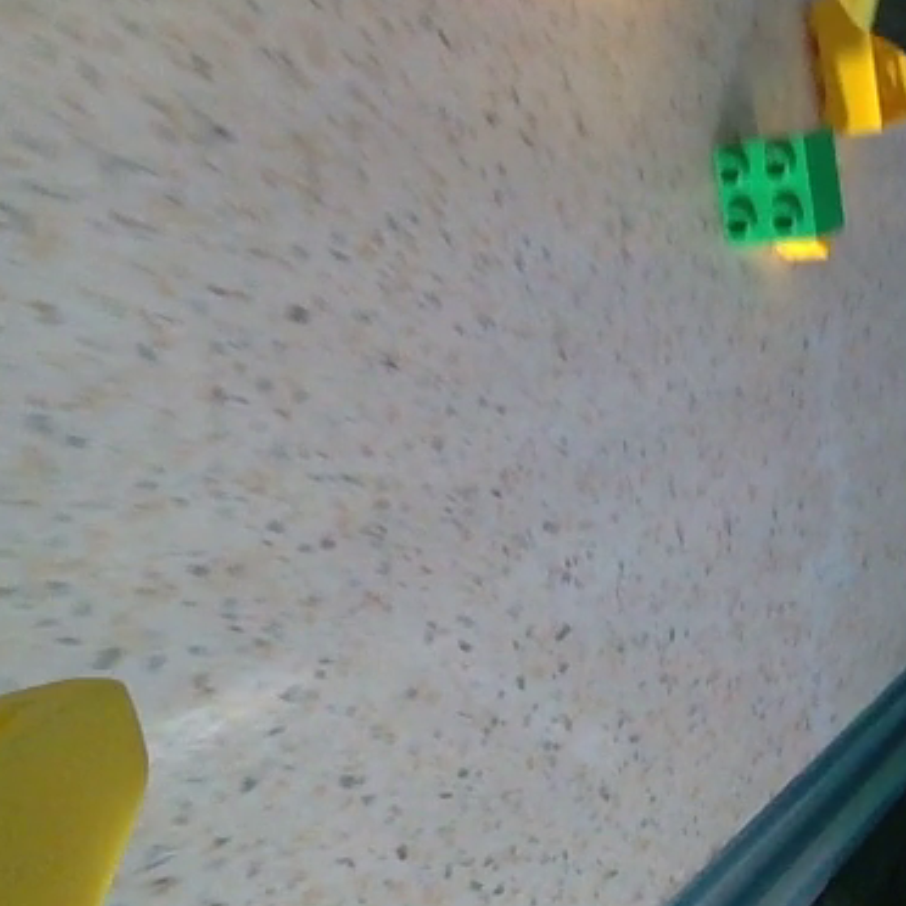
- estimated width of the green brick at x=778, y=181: 0.04 meters
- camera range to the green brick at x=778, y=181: 0.28 meters
